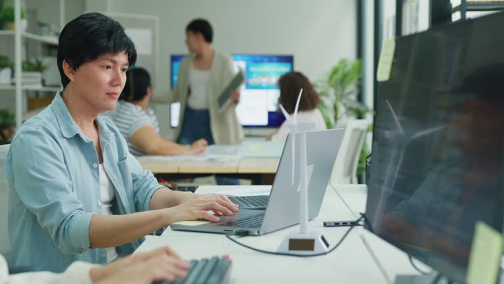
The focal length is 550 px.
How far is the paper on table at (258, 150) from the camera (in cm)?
359.0
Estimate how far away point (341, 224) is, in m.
1.509
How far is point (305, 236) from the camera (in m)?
1.242
